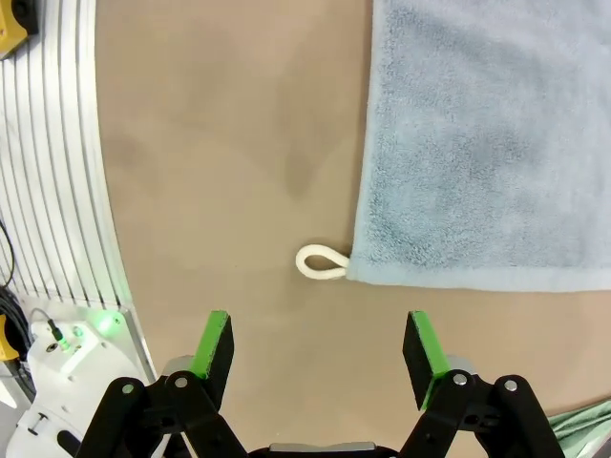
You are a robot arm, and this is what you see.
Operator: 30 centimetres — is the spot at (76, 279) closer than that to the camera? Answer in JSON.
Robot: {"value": false}
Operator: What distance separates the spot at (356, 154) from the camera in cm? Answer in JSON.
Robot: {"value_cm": 18}
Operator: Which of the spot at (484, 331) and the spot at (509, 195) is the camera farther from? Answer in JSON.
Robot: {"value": "spot at (484, 331)"}
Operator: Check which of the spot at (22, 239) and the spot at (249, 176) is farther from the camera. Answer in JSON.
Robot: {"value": "spot at (22, 239)"}
